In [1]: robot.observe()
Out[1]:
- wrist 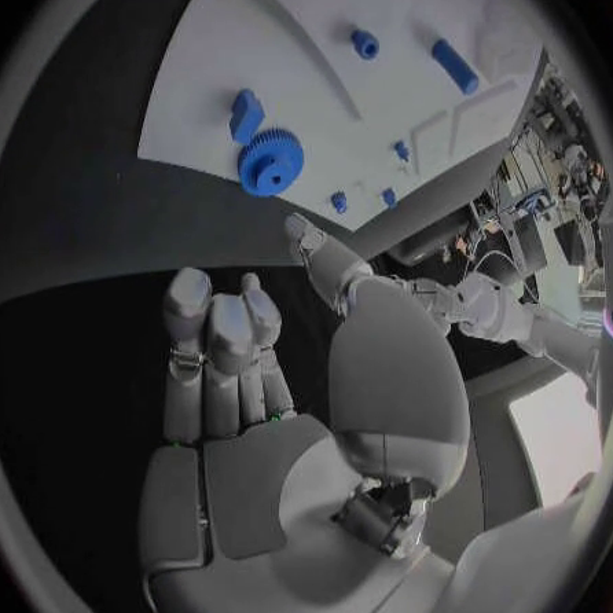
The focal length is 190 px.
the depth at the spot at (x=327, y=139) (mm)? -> The spot at (x=327, y=139) sits about 149 mm away.
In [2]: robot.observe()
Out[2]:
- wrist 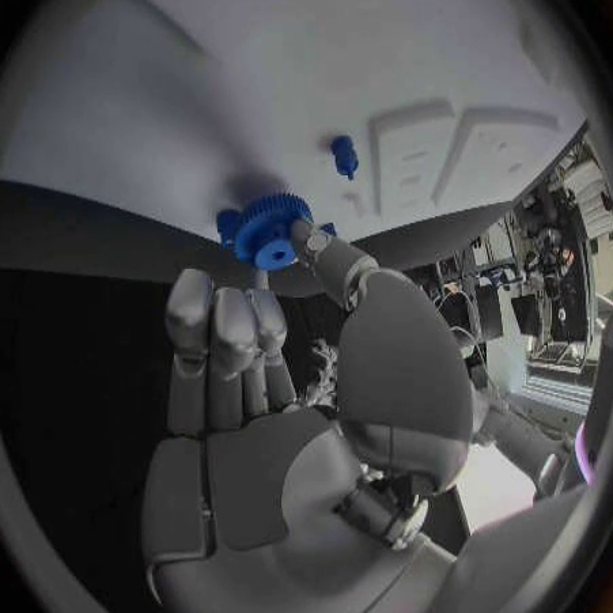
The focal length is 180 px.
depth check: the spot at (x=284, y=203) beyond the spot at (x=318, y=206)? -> no
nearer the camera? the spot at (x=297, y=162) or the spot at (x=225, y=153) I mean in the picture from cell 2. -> Closer: the spot at (x=225, y=153)
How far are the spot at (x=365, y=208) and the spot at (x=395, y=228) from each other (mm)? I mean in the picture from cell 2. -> Around 97 mm, point to point.
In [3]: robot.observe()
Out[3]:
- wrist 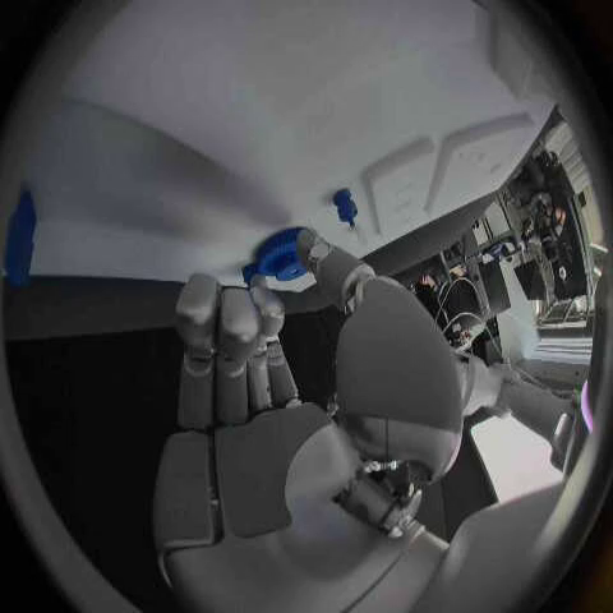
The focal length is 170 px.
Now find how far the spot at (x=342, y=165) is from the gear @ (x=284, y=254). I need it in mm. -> Best guess: 73 mm.
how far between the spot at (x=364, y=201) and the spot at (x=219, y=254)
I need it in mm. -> Straight line: 121 mm.
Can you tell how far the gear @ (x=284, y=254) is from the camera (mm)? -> 140 mm or so.
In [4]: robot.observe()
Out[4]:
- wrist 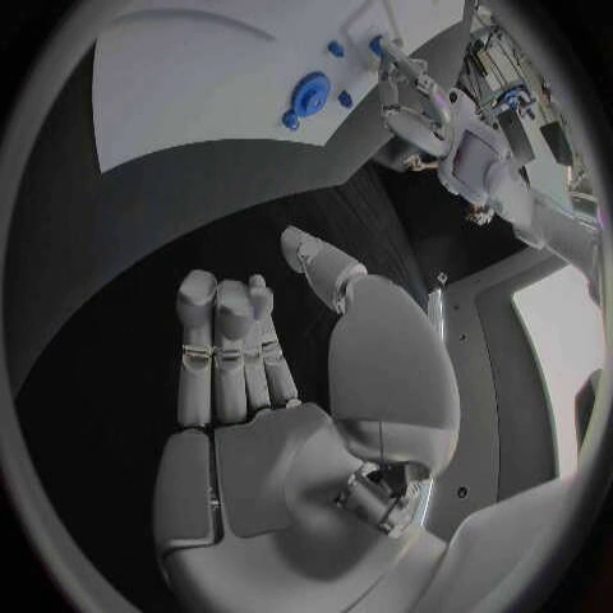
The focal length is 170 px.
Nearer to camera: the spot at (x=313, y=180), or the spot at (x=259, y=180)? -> The spot at (x=259, y=180) is closer.
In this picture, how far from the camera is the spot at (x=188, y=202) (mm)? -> About 209 mm from the camera.
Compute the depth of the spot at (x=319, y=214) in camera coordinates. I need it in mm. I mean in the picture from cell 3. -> About 126 mm from the camera.
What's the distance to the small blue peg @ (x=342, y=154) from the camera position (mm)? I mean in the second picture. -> I'd estimate 90 mm.
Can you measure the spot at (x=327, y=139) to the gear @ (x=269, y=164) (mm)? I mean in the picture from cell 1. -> roughly 65 mm
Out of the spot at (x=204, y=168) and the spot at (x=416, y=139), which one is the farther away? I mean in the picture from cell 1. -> The spot at (x=416, y=139).
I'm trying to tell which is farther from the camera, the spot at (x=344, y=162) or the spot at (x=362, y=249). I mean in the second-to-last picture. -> The farther one is the spot at (x=362, y=249).
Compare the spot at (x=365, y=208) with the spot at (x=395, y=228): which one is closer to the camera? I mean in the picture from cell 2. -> The spot at (x=365, y=208) sits closer.
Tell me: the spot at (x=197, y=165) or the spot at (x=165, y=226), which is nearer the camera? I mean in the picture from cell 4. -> It's the spot at (x=197, y=165).
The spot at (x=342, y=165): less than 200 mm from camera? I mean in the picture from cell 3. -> yes
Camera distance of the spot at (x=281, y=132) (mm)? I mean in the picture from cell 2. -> It's roughly 80 mm from the lens.
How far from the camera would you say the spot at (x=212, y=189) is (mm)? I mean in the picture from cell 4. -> About 230 mm.
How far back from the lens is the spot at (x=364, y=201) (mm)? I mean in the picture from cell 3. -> It's roughly 125 mm from the lens.
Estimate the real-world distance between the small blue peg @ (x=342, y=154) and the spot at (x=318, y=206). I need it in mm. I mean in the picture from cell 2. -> That's roughly 69 mm.
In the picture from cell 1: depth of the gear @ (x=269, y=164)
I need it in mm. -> About 128 mm.
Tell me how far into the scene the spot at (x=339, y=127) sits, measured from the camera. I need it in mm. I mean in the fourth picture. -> The spot at (x=339, y=127) sits about 301 mm away.
